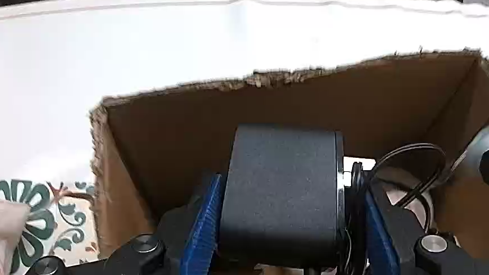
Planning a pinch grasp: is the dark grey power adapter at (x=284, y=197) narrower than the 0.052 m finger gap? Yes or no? Yes.
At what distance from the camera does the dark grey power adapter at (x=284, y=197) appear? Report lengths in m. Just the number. 0.105
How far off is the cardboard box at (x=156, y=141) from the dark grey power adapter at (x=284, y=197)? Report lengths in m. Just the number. 0.095
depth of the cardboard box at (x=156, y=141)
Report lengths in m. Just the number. 0.171
